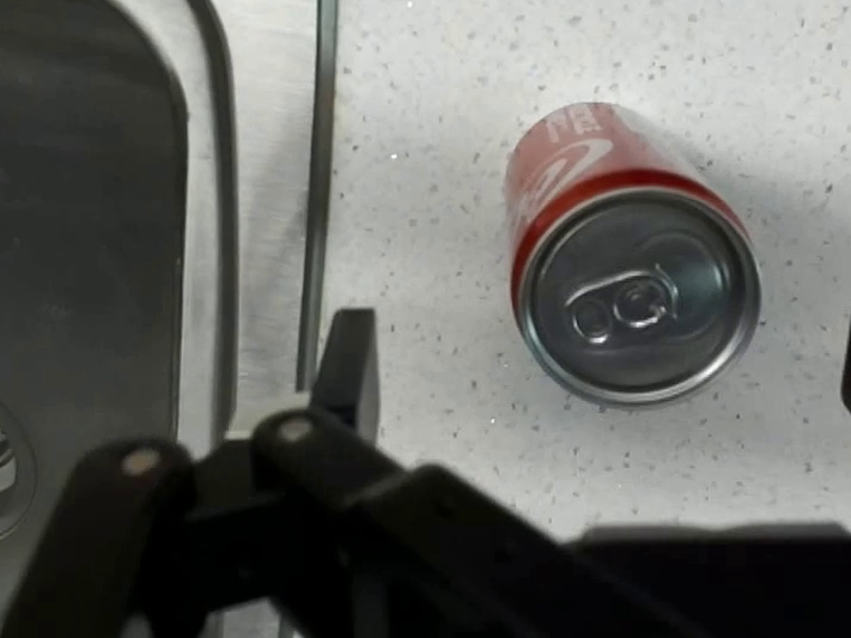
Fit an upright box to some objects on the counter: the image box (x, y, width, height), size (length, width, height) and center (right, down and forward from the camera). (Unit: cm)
red soda can: [505, 103, 255, 304]; [5.5, 5.3, 10.4]; [5.0, -2.8, 24.1] cm

